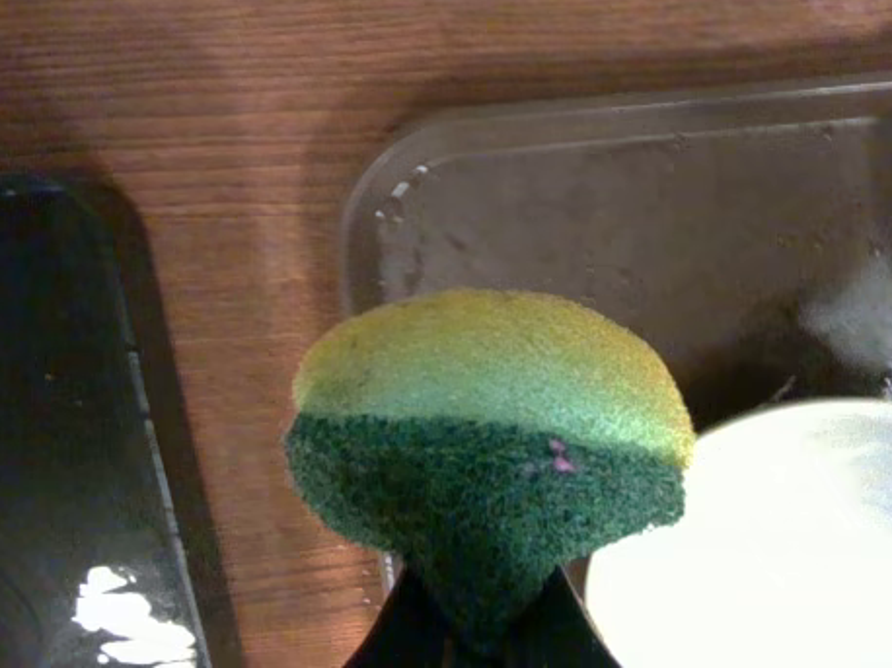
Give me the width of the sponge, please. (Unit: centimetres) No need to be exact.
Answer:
4 centimeters.
